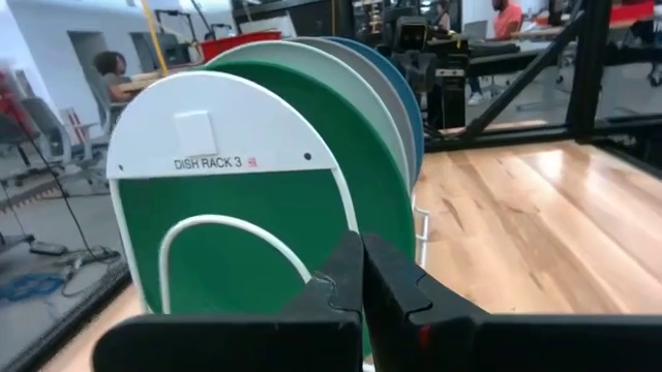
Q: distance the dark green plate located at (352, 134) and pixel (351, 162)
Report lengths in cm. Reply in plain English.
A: Straight line: 1.7 cm.
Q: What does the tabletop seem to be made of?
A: The tabletop seems to be made of light-coloured wood.
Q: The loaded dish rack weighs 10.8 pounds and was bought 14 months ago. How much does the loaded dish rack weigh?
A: The loaded dish rack weighs 10.8 pounds.
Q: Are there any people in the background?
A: Yes, a few people can be seen in the background.
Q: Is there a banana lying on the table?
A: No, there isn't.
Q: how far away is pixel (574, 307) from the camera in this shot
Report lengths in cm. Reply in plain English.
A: 30.2 cm from the camera.
